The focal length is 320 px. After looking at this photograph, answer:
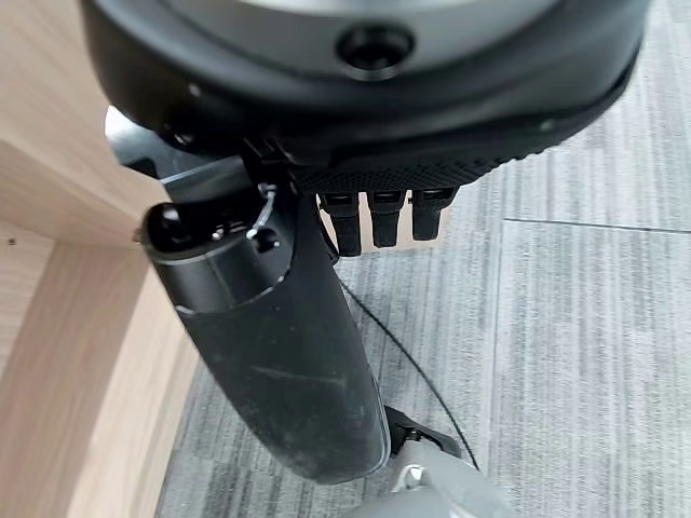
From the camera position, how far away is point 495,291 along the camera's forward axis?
1.936 feet

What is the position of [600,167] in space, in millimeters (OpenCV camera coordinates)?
(488, -194, 621)

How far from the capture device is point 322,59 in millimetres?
47

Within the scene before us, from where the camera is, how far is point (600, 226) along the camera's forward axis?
1.947ft

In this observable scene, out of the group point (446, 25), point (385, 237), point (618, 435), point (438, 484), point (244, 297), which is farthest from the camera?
point (618, 435)

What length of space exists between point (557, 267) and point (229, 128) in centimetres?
66.5

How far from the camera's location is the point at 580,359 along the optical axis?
537mm

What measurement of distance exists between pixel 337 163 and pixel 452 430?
581mm

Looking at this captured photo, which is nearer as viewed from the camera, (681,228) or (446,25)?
(446,25)

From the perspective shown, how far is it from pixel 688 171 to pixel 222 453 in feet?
3.249

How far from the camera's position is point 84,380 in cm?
56.2

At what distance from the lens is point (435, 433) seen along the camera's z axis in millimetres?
531

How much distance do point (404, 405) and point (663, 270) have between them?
19.63 inches

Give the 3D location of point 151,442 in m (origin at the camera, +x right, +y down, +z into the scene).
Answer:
(-0.314, 0.282, 0.532)

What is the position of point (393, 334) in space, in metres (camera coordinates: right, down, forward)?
(0.090, 0.117, 0.596)

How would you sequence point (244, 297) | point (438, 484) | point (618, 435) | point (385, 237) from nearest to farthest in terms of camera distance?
point (244, 297) → point (385, 237) → point (438, 484) → point (618, 435)

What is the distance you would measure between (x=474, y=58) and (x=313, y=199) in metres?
0.045

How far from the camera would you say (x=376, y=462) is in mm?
115

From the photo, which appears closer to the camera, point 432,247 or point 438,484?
point 438,484

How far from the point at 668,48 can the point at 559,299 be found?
1.973ft

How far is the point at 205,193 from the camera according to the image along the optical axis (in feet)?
0.218

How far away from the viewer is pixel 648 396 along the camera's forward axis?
506mm

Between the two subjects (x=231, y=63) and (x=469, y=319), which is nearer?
(x=231, y=63)
